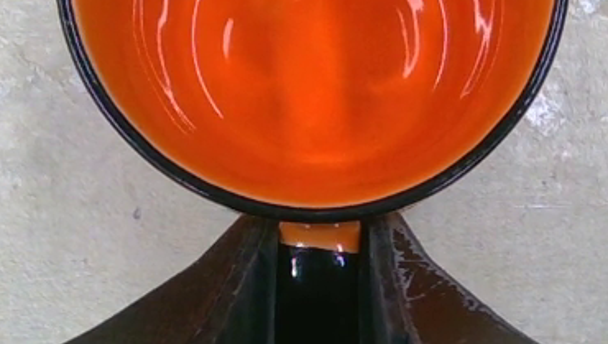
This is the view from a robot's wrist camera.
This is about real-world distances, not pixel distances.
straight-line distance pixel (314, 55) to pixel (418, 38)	0.9 inches.
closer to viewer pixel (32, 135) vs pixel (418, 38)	Pixel (418, 38).
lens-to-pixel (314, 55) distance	6.1 inches.
